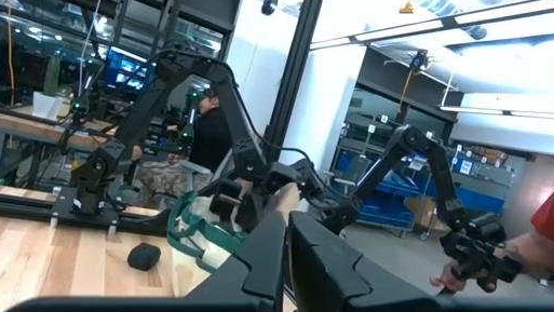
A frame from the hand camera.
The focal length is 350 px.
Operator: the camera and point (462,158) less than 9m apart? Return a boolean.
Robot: true
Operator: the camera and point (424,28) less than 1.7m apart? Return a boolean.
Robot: false
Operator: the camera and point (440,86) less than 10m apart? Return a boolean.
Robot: true
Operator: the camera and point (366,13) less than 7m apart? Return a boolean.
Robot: true
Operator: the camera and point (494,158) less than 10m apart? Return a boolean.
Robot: true
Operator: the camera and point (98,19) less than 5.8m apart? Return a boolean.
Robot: true
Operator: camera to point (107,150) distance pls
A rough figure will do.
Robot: 0.7m from the camera.
